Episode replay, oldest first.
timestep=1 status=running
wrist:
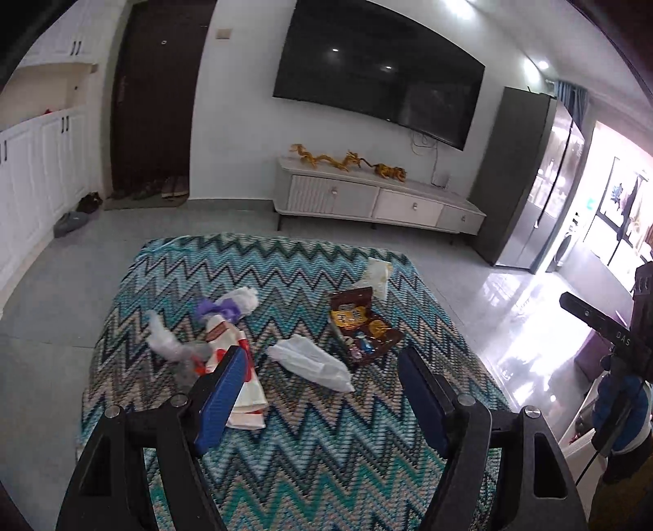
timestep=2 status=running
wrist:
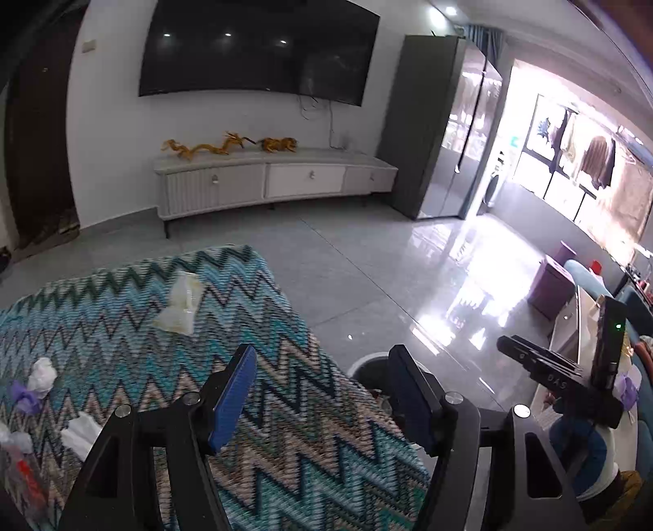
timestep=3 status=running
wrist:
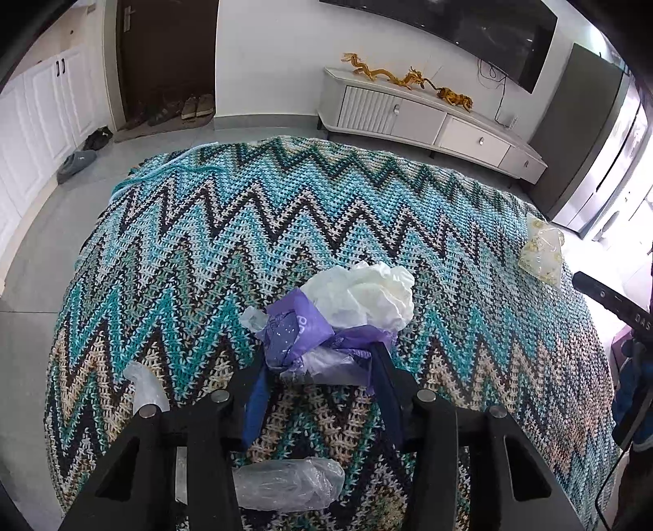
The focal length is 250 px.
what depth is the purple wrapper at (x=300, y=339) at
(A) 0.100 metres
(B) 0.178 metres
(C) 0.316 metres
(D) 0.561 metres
(A)
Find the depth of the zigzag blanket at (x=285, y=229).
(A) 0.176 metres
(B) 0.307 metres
(A)
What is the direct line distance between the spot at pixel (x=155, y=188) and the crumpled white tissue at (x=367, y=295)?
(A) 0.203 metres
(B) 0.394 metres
(A)
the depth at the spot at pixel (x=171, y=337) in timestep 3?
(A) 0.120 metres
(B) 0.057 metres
(A)
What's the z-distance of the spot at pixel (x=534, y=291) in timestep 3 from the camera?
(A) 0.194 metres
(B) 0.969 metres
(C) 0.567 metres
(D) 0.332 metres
(A)
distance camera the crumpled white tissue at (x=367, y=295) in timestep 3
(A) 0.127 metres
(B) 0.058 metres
(A)
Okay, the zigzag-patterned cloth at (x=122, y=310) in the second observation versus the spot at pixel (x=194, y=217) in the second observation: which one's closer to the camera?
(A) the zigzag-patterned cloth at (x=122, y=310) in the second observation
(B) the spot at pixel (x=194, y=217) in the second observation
(A)
